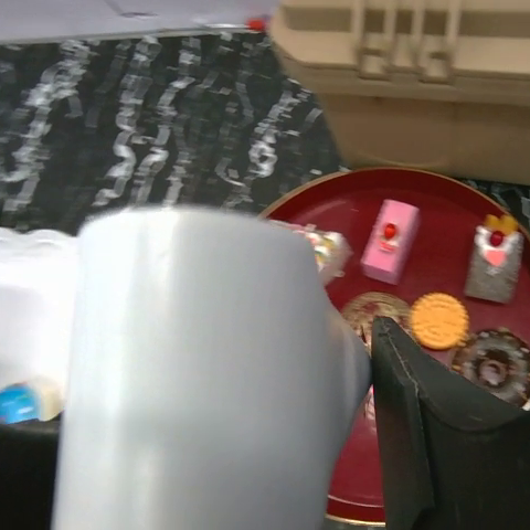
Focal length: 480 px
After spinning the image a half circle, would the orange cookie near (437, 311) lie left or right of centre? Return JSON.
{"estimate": "left"}
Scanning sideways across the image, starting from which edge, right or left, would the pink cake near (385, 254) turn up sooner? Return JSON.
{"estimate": "right"}
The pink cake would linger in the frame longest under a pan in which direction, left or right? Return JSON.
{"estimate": "right"}
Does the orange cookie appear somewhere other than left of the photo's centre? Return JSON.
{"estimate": "yes"}
